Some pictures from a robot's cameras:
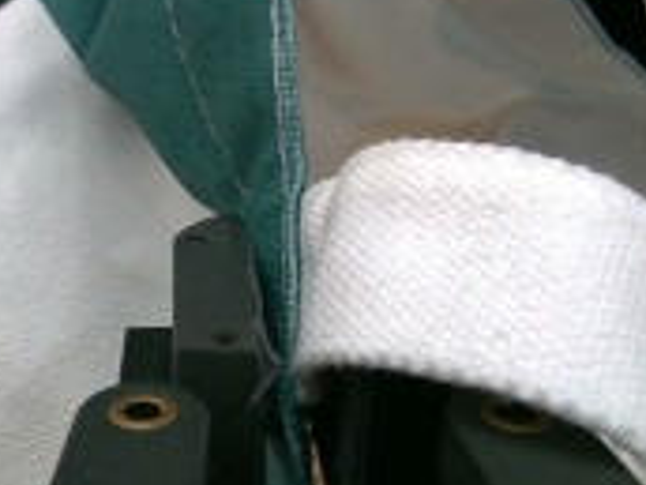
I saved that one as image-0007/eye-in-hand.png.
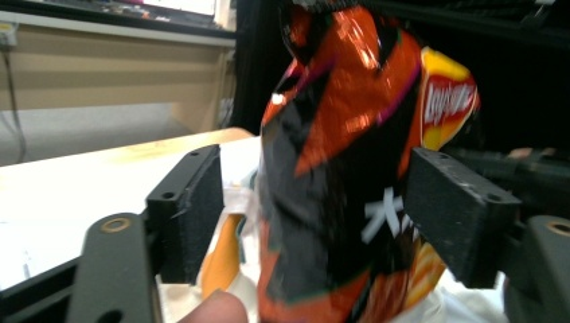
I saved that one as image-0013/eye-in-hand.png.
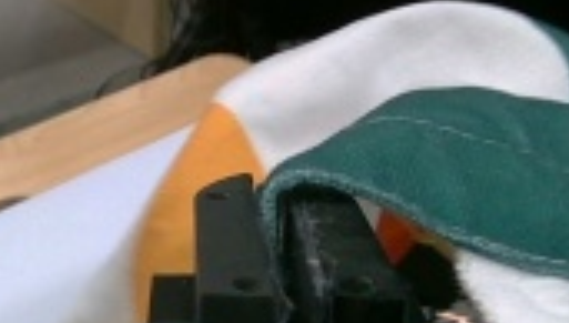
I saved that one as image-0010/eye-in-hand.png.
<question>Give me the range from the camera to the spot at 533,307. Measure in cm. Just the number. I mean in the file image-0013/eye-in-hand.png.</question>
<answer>6.1</answer>
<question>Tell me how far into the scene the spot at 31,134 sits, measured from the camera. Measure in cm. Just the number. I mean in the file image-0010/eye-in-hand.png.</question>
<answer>49.3</answer>
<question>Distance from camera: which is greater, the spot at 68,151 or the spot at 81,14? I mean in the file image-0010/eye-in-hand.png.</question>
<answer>spot at 81,14</answer>
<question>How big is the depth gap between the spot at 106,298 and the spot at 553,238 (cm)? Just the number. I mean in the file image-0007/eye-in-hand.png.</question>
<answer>7.6</answer>
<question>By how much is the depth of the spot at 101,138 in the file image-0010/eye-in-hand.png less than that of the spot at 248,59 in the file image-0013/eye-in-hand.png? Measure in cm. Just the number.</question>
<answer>99.6</answer>
